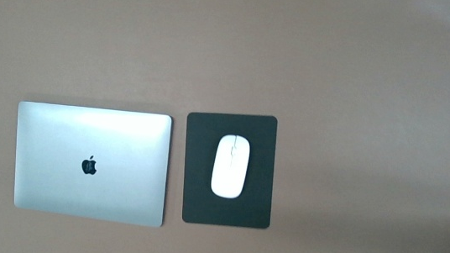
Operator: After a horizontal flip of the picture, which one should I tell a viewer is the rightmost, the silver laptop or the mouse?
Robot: The silver laptop
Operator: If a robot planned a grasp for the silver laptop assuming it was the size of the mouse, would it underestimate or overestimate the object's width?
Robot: Underestimate
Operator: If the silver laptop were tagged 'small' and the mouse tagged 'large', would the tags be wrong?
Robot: Yes
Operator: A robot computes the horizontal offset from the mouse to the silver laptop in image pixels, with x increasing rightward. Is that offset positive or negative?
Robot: Negative
